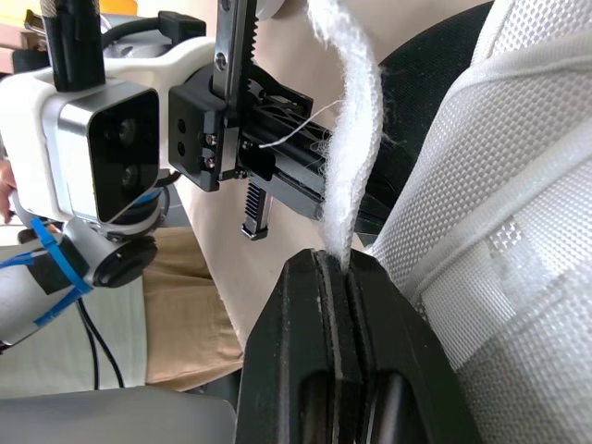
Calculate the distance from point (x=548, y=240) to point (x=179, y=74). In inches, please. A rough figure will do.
It comes to 6 in.
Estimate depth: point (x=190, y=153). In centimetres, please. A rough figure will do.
Depth: 15 cm.
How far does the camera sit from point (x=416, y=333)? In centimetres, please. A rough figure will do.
It's roughly 6 cm from the lens.
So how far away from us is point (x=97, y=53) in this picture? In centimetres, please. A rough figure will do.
Around 11 cm.
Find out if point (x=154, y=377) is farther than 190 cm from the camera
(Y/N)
N
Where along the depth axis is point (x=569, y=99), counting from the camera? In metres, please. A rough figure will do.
Point (x=569, y=99) sits about 0.07 m away.
